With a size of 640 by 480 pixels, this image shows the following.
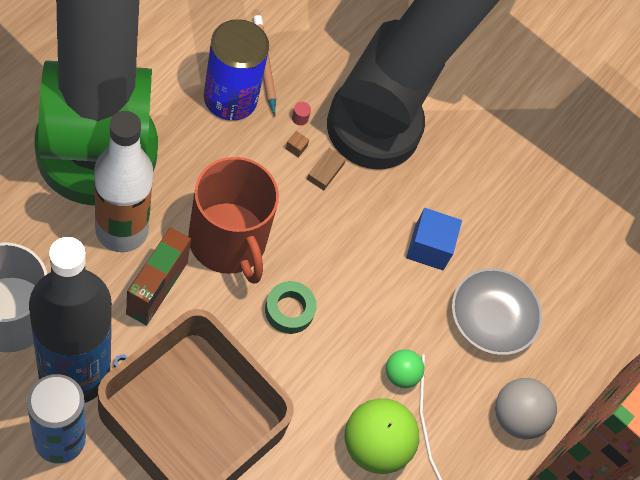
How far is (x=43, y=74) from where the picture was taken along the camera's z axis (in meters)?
1.29

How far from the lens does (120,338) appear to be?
1326 mm

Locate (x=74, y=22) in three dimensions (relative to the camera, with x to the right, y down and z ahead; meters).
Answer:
(-0.237, -0.210, 1.177)

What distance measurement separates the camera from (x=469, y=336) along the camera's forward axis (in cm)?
138.1

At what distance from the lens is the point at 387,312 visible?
1.39 metres

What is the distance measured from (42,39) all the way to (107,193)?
0.32 metres

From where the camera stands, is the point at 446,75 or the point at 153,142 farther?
the point at 446,75

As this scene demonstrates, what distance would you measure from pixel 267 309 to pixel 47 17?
0.47 metres

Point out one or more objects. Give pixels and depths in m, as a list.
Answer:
- bottle (123, 187): 1.239 m
- bowl (497, 311): 1.409 m

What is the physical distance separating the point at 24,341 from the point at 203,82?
0.40 metres

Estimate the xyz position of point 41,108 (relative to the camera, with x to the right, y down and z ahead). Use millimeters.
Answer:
(-292, -138, 1278)

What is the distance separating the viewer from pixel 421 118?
4.823 feet

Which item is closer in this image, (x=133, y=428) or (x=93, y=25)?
(x=93, y=25)

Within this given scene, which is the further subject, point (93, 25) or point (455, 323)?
point (455, 323)

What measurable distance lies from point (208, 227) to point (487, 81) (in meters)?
0.46

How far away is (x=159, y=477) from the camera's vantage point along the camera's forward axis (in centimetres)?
123.4

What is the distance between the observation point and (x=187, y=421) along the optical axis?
1.29 m

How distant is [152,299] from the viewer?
1.29 meters
